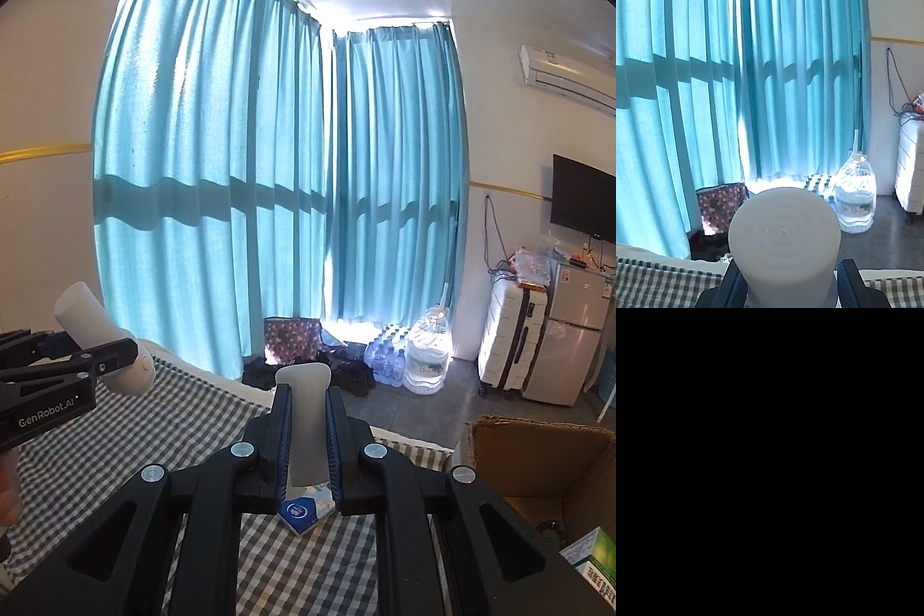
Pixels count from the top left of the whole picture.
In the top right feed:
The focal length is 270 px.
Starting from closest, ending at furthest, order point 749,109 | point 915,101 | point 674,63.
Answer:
1. point 674,63
2. point 915,101
3. point 749,109

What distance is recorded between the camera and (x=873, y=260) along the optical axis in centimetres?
128.0

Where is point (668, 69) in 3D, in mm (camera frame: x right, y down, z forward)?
(-456, -390, 1134)

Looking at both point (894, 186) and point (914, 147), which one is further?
point (894, 186)

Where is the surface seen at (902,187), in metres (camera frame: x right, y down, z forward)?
(0.875, 0.203, 1.662)

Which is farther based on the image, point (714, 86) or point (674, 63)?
point (714, 86)

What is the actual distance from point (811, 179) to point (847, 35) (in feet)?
3.442

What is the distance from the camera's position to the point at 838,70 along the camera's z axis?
1850mm

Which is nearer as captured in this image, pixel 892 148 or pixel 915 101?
pixel 915 101

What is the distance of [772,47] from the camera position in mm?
1894

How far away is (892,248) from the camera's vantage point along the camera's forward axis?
1349 millimetres

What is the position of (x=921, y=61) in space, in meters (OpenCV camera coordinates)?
(1.015, -0.676, 1.609)

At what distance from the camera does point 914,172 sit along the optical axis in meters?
1.462

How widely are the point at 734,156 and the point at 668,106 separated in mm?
867

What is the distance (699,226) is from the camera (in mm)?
1478

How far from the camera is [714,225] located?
5.173ft

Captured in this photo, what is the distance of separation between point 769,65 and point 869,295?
6.528 feet

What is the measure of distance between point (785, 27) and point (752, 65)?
1.207 ft

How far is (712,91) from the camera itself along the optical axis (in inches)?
62.96

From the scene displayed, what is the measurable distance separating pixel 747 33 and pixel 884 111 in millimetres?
1111

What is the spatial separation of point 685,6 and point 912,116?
1463mm

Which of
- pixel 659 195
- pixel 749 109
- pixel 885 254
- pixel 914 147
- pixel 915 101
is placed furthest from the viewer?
pixel 749 109

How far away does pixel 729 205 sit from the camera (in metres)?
1.629
